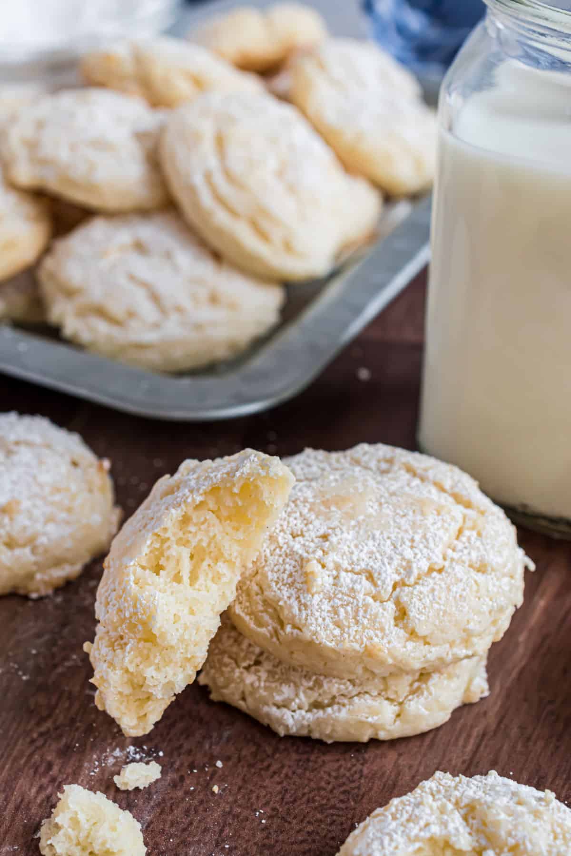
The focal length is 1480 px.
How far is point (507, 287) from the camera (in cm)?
33.9
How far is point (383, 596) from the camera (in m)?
0.30
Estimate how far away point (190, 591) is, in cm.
29.9
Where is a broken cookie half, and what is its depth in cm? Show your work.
Pixel: (179, 580)
Edges: (107, 711), (248, 449)
Span in pixels = √((248 - 107)² + (711 - 449)²) = 298 px
Physical span ≈ 6.0 cm
Distance = focal length · physical span / span in pixels = 1480 · 6.0 / 298 = 29.8 cm
